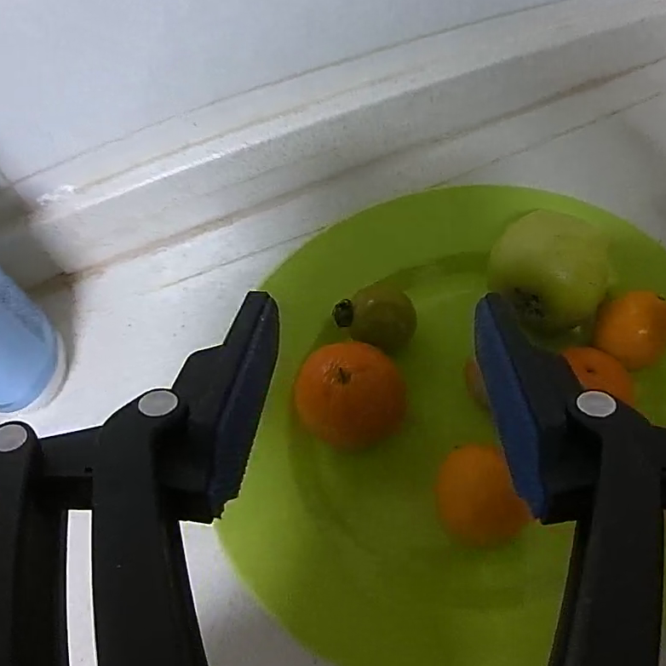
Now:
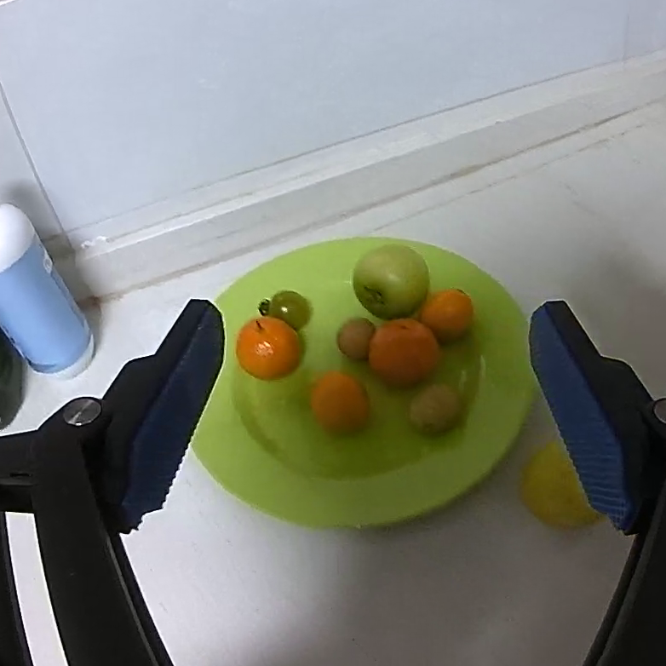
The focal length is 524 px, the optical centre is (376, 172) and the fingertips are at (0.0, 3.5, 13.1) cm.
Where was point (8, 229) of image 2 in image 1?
out of view
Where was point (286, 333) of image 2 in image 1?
[376, 363]
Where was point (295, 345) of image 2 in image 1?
[391, 382]
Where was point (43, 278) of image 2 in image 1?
out of view
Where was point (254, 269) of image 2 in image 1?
[314, 238]
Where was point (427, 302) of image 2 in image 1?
[606, 314]
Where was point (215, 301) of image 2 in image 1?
[271, 291]
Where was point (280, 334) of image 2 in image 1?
[367, 364]
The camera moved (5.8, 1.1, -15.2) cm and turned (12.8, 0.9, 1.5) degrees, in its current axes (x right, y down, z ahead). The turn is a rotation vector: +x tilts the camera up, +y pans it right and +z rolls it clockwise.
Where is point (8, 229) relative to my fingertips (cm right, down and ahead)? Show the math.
Match in image 1: out of view, so can't triangulate
Estimated depth ≈ 26.2 cm
Right of the camera ≈ -22.5 cm
Down from the camera ≈ 3.5 cm
Offset = (right, down, depth) − fingertips = (-22.5, 3.5, 26.2) − (0.0, 3.5, 13.1) = (-22.5, 0.0, 13.1) cm
Would closing now pinch that exact spot? no
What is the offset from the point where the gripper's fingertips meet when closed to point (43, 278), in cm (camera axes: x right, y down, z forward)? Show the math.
Match in image 1: out of view, so can't triangulate
Estimated depth ≈ 28.4 cm
Right of the camera ≈ -21.5 cm
Down from the camera ≈ 6.8 cm
Offset = (right, down, depth) − fingertips = (-21.5, 6.8, 28.4) − (0.0, 3.5, 13.1) = (-21.5, 3.3, 15.3) cm
Would closing now pinch that exact spot? no
